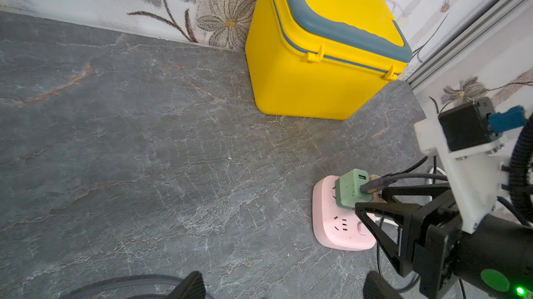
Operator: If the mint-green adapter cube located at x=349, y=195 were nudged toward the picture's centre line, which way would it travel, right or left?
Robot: Left.
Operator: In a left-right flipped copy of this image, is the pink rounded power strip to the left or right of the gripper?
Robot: Left.
